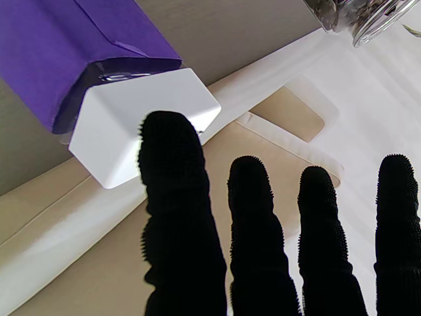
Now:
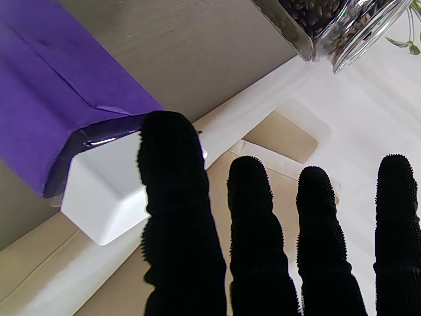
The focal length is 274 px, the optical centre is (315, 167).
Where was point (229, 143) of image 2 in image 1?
[236, 114]
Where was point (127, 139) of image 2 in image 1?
[144, 80]
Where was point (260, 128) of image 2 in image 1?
[268, 102]
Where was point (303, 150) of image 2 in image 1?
[309, 129]
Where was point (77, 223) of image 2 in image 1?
[85, 162]
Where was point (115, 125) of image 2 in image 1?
[131, 66]
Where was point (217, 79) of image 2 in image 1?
[230, 46]
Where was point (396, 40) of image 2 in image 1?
[413, 29]
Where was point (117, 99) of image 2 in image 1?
[135, 39]
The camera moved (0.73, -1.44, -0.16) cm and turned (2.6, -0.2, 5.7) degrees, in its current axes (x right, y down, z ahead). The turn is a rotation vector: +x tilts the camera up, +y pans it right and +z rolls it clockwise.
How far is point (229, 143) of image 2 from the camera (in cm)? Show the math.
In image 1: (236, 114)
Lens distortion: small
Corrected for the turn = (236, 114) rotated by (-2.6, 0.2, -5.7) degrees = (233, 135)
Disparity in y = 135 - 143 = -8 px, too small to triangulate
Depth ~ 45.6 cm
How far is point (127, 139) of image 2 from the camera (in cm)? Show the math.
In image 1: (144, 80)
Lens distortion: small
Corrected for the turn = (144, 80) rotated by (-2.6, 0.2, -5.7) degrees = (140, 111)
Disparity in y = 111 - 139 = -28 px
Pixels from centre = 111 - 167 = -56 px
Depth = (focal length * move down - pixels from centre * move ahead) / disparity = (274 * (-1.44) - (-56) * (-0.16)) / (-28) = (-394.56 - 8.96) / (-28) = -403.52 / (-28) = 14.4 cm
